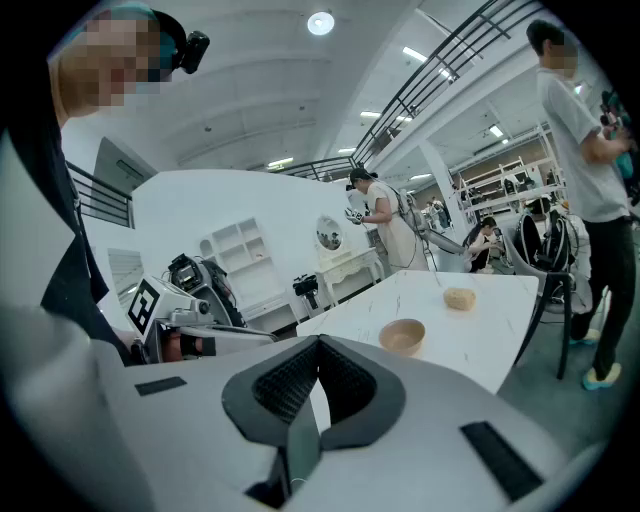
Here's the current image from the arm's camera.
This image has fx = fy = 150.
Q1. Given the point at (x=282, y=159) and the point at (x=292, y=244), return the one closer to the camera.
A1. the point at (x=292, y=244)

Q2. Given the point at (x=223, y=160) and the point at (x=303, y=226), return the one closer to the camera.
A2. the point at (x=303, y=226)

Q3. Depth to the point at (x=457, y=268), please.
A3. 1.9 metres

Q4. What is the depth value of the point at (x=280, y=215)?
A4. 2.3 metres

